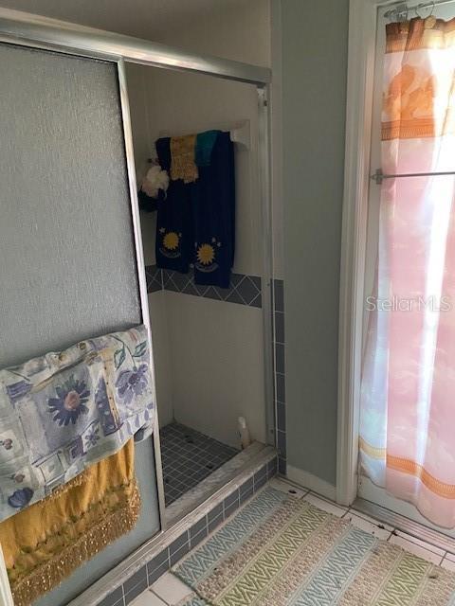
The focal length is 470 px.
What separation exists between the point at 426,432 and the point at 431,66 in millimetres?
1236

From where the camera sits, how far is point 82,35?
3.93ft

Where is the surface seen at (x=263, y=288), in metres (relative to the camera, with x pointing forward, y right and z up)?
(2.06, 0.16, 0.06)

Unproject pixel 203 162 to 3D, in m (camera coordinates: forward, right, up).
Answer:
(2.05, -0.11, 0.61)

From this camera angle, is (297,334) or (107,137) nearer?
(107,137)

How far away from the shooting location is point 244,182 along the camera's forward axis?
2.05 m

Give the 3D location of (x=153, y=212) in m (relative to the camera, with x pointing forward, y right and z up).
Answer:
(2.40, -0.38, 0.46)

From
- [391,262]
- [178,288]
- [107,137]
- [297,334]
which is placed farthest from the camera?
[178,288]

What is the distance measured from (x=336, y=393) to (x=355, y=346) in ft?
0.76

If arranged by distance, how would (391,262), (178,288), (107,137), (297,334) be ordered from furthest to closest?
1. (178,288)
2. (297,334)
3. (391,262)
4. (107,137)

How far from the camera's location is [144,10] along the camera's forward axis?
175cm

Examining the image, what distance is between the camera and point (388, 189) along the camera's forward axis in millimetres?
1610

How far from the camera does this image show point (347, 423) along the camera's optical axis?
1889 millimetres

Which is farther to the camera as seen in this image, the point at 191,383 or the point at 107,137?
the point at 191,383

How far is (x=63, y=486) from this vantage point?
127 centimetres

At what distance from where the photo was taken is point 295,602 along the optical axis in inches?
62.4

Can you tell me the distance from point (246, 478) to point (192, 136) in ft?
4.95

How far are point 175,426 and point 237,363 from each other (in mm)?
639

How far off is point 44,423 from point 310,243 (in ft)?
3.78

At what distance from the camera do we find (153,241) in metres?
2.46

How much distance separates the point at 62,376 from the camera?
1.21 m

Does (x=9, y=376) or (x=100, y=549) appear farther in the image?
(x=100, y=549)

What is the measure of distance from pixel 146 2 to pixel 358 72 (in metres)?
0.78
